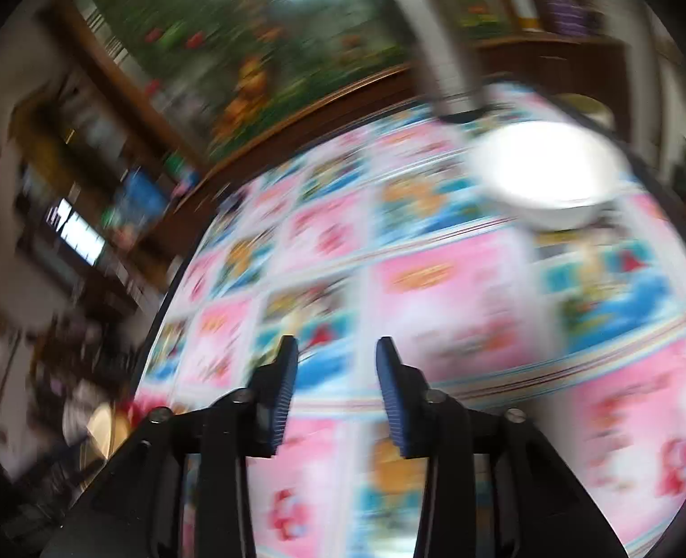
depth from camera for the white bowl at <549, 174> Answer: 0.21 meters
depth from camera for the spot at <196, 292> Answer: 0.45 meters
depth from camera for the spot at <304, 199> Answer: 0.44 meters
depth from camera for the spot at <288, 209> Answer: 0.45 meters
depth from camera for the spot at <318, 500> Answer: 0.16 meters
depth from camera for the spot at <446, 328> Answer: 0.20 meters
